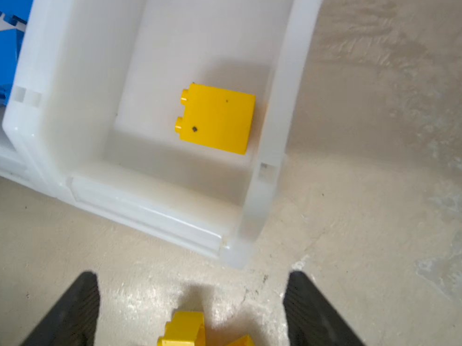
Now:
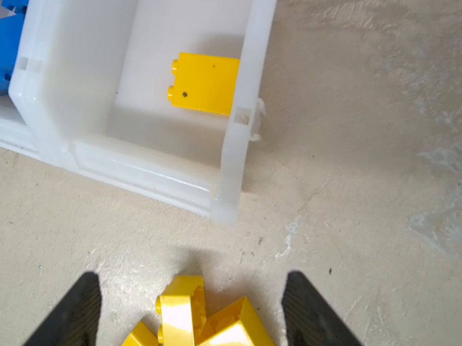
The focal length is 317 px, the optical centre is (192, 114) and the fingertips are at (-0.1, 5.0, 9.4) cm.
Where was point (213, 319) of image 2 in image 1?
out of view
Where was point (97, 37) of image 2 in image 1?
[99, 61]
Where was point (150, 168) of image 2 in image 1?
[157, 209]
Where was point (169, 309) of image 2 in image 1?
out of view
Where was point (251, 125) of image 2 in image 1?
[275, 183]
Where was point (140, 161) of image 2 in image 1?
[146, 201]
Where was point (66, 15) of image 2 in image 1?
[70, 43]
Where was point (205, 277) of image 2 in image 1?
[207, 314]
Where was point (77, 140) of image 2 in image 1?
[75, 173]
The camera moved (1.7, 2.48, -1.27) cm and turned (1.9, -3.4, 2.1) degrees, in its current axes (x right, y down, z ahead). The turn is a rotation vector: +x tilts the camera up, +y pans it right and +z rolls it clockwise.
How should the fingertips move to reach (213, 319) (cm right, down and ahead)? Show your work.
Match in image 1: out of view, so can't triangulate
Depth ≈ 20.1 cm
Right of the camera ≈ 1.3 cm
Down from the camera ≈ 12.2 cm
From the fingertips = (right, down, depth) - fingertips = (1.3, 12.2, 20.1) - (-0.1, 5.0, 9.4) = (1.4, 7.2, 10.7) cm
Would closing now pinch that exact spot? no
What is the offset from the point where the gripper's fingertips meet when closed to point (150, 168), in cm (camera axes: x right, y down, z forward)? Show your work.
Match in image 1: (157, 209)
Lens distortion: small
With the camera's turn undone = (157, 209) rotated by (-1.9, 3.4, -2.1) degrees = (179, 221)
Parallax in y = 221 - 168 = 53 px
Pixels from centre = 221 - 114 = 107 px
Depth = (focal length × move down - pixels from centre × move ahead) / parallax = (317 × 2.48 - 107 × (-1.27)) / 53 = (786.16 - (-135.89)) / 53 = 922.05 / 53 = 17.4 cm
Right of the camera ≈ -2.3 cm
Down from the camera ≈ 2.8 cm
From the fingertips = (right, down, depth) - fingertips = (-2.3, 2.8, 17.4) - (-0.1, 5.0, 9.4) = (-2.2, -2.2, 8.0) cm
Would closing now pinch that exact spot? no
